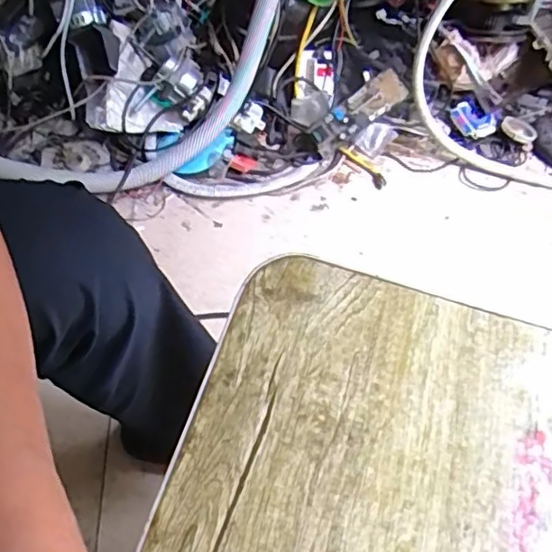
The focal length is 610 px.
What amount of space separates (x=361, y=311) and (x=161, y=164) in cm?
72.3

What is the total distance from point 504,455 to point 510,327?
0.083m

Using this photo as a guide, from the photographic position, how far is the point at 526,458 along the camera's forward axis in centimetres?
34.8

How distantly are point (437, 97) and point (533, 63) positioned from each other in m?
0.171

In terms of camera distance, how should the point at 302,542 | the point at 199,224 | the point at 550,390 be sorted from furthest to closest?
the point at 199,224
the point at 550,390
the point at 302,542

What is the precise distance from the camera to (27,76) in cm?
108.6

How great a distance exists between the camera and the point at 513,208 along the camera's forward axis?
3.469 feet

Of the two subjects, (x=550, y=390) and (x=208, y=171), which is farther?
(x=208, y=171)

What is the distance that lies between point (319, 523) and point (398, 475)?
51 millimetres

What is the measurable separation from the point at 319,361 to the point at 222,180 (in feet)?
2.325

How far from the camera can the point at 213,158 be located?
104.1 centimetres

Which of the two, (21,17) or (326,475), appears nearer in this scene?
(326,475)

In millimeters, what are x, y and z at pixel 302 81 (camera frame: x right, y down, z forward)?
(45, -342, 1073)

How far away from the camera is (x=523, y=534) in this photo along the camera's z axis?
0.324 m

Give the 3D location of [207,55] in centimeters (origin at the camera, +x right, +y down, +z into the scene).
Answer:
(-12.8, -41.2, 112.7)

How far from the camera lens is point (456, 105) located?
110.4 centimetres

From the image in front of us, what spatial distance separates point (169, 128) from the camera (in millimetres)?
1051

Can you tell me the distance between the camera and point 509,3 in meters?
1.013

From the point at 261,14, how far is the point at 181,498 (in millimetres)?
861

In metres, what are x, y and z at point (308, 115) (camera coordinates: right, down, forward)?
(0.057, -0.286, 1.089)

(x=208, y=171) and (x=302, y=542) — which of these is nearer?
(x=302, y=542)

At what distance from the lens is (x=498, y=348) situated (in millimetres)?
384

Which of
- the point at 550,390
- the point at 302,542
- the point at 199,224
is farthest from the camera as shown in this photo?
the point at 199,224
